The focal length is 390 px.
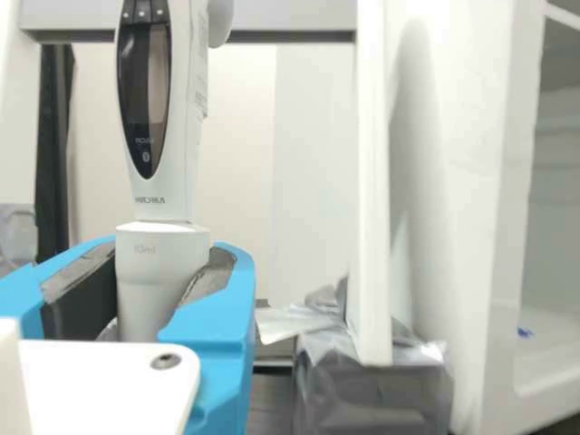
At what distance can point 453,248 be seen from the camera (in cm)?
28.8

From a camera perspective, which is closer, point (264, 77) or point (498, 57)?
point (498, 57)

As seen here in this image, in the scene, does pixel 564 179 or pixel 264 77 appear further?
pixel 264 77

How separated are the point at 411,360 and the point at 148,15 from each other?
0.241 m

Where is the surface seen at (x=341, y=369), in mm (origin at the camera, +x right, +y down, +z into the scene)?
(30, 96, 250)

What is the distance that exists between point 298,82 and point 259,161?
0.655 m

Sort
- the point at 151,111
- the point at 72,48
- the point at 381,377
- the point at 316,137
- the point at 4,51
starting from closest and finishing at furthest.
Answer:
the point at 151,111, the point at 381,377, the point at 4,51, the point at 316,137, the point at 72,48

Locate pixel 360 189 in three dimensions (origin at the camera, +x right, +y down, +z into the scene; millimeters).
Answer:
(45, -19, 269)

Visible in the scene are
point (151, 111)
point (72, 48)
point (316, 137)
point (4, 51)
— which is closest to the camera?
point (151, 111)

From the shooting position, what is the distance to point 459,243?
0.283 meters

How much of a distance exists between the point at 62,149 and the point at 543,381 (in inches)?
46.88

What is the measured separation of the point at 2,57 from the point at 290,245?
34.1 cm

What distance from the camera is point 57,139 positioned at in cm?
109.0

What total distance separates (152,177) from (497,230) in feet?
0.747

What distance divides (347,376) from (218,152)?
0.986 m

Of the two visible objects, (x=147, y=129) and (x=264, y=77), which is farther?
(x=264, y=77)

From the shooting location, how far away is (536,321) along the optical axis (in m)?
0.441

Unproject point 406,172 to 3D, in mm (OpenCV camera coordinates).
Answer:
(94, -37, 329)

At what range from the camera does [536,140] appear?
526 millimetres

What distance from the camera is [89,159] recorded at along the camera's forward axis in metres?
1.151

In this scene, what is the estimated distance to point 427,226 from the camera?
309mm

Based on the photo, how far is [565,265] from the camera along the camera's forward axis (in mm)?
493

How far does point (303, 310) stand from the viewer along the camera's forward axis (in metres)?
0.335
